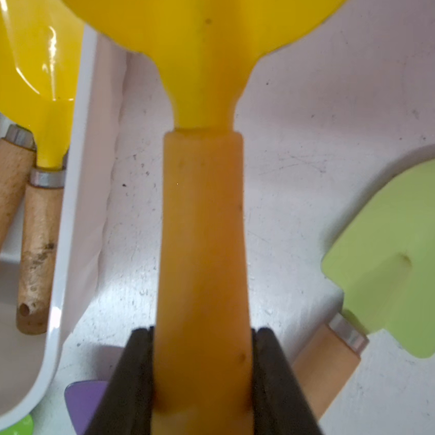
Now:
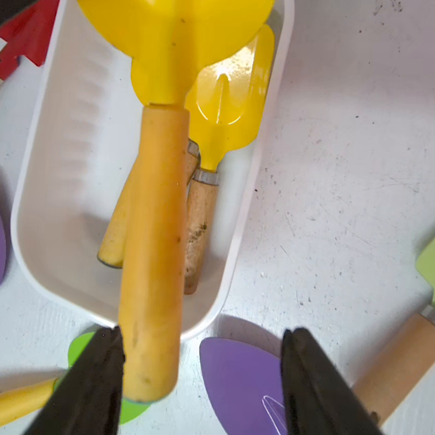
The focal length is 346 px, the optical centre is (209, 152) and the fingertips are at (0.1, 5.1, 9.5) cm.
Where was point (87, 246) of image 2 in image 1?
out of view
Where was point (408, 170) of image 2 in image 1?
[312, 144]
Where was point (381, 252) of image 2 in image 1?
[283, 252]
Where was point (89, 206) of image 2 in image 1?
out of view
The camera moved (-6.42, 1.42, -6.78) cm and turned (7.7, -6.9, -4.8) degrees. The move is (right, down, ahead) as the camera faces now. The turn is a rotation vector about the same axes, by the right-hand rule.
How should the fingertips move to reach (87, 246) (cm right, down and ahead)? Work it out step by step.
In image 1: out of view, so can't triangulate
Estimated depth ≈ 29.1 cm
Right of the camera ≈ -10.3 cm
Down from the camera ≈ 7.4 cm
Offset = (right, down, depth) - fingertips = (-10.3, 7.4, 29.1) - (0.1, 5.1, 9.5) = (-10.4, 2.3, 19.6) cm
Between the fingers? no
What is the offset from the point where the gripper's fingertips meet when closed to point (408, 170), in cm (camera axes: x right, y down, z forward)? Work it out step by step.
In image 1: (312, 144)
Lens distortion: small
With the camera's turn undone = (312, 144) rotated by (-7.7, 6.9, 4.8) degrees = (359, 202)
Disparity in x = 359 - 408 = -49 px
Pixels from centre = 359 - 209 = 150 px
Depth = (focal length · move right - pixels from centre · move ahead) / disparity = (346 · (-6.42) - 150 · (-6.78)) / (-49) = (-2221.32 - (-1017)) / (-49) = -1204.32 / (-49) = 24.6 cm
Right of the camera = (x - centre x) · depth / focal length = (408 - 209) · 24.6 / 346 = 14.1 cm
Down from the camera = (y - centre y) · depth / focal length = (170 - 152) · 24.6 / 346 = 1.3 cm
Offset = (right, down, depth) - fingertips = (14.1, 1.3, 24.6) - (0.1, 5.1, 9.5) = (14.0, -3.8, 15.1) cm
Between the fingers? no
